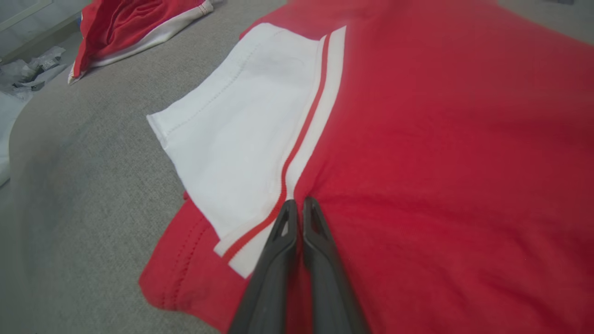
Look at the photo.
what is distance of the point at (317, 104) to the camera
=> 123 mm
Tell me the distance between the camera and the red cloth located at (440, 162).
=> 98 mm
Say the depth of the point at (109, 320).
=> 107 mm
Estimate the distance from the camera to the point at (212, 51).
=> 206 mm
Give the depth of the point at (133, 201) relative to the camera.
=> 139 mm
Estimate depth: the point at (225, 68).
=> 165 mm
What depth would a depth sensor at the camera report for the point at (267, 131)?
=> 128 mm
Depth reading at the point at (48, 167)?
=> 190 mm
